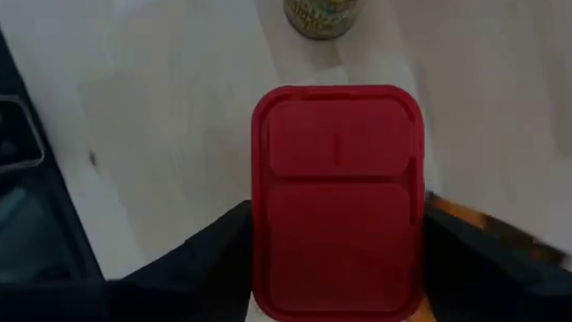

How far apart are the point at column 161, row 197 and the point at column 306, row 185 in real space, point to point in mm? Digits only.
179

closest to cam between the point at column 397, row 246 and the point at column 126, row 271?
point at column 397, row 246

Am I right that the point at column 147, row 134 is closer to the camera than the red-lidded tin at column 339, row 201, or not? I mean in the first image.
No.

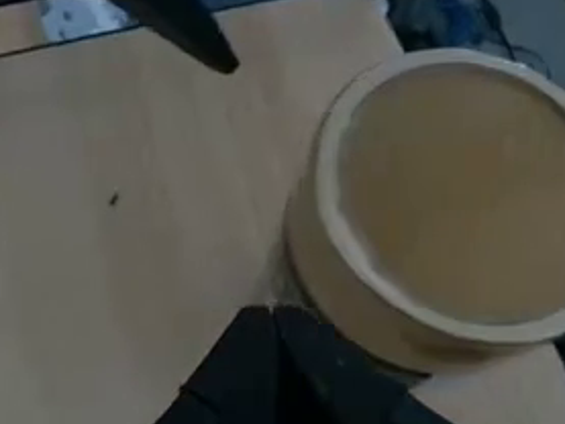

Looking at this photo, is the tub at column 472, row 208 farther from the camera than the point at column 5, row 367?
No.

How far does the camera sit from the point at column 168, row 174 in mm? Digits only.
236

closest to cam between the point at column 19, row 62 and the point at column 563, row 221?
point at column 563, row 221

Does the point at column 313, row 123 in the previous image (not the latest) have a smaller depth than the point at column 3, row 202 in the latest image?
Yes.

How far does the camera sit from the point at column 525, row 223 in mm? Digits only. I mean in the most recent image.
126

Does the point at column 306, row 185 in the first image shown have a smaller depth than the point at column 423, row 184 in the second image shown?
Yes.

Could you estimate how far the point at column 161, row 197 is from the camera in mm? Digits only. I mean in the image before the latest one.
239

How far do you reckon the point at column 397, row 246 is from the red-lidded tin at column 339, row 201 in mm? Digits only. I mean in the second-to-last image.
19

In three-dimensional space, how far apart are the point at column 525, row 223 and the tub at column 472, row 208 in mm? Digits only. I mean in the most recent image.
9

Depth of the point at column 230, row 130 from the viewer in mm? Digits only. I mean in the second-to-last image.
231

